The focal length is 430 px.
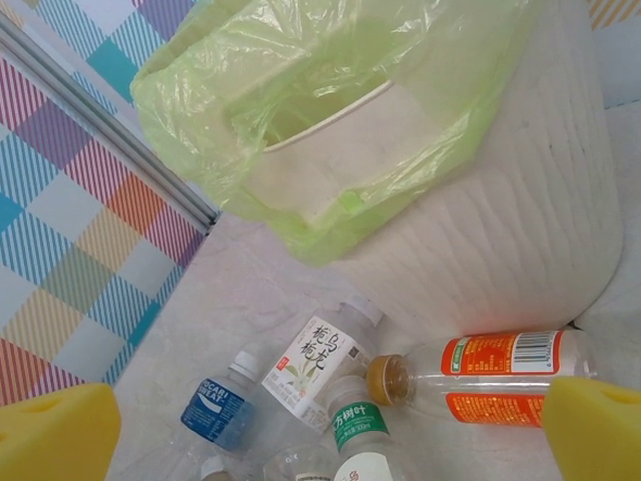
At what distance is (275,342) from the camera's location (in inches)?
19.75

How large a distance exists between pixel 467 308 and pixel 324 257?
11.3cm

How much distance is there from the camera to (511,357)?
26.2 cm

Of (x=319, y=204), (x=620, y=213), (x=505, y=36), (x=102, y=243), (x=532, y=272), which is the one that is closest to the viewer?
(x=505, y=36)

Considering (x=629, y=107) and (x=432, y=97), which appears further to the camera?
(x=629, y=107)

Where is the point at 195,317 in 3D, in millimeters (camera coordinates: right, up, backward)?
(-191, -116, -649)

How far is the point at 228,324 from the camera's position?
0.583 metres

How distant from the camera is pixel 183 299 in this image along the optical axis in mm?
708

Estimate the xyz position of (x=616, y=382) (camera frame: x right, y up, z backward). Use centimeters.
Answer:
(19.3, -9.2, -27.5)

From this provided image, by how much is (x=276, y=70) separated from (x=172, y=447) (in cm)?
46.9

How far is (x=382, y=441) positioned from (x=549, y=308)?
5.85 inches

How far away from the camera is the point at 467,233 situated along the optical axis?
0.238m

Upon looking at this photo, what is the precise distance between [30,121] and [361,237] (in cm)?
70.2

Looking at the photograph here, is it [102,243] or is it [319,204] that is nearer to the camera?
[319,204]

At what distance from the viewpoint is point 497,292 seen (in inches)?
10.91

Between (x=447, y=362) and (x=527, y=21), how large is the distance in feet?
0.688

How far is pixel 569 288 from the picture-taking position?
0.958 feet

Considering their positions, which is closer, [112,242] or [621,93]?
[621,93]

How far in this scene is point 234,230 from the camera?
0.766 meters

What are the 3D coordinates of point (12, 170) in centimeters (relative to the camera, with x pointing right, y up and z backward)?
(-48.2, 11.0, -66.3)

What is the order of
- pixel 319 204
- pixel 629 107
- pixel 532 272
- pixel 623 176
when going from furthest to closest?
pixel 629 107, pixel 623 176, pixel 532 272, pixel 319 204

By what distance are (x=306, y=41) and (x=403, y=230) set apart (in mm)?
114

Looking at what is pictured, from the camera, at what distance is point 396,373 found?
0.334m
